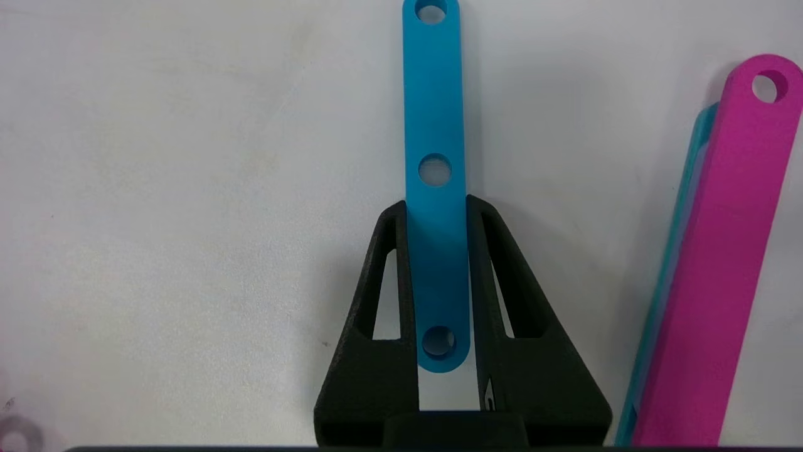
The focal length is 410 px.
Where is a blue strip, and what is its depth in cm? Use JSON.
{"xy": [433, 64], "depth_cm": 12.3}
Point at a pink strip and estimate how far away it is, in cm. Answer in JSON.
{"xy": [692, 371], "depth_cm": 11.0}
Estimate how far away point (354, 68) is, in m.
0.136
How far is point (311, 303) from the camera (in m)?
0.129
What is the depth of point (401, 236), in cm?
11.3
